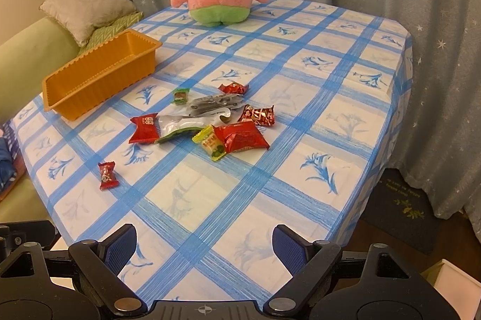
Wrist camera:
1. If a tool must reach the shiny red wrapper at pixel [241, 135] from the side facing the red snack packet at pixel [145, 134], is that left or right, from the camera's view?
left
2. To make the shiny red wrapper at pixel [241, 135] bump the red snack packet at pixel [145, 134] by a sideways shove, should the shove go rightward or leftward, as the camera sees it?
leftward
